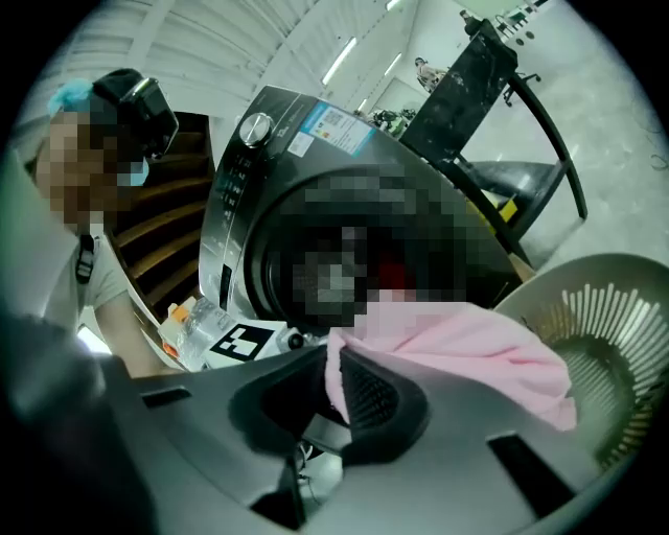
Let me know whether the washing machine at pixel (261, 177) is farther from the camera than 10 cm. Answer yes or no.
Yes.
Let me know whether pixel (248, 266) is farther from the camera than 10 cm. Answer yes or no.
Yes.
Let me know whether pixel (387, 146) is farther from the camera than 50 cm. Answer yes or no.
No.
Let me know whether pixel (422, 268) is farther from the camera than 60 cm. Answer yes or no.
No.
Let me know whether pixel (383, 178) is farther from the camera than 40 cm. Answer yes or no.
No.
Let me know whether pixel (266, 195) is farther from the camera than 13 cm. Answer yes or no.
Yes.
